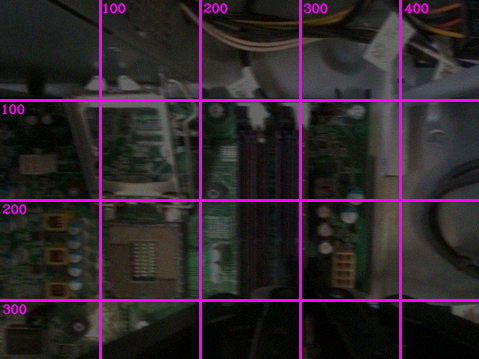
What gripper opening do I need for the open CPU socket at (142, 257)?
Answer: 4.0 cm
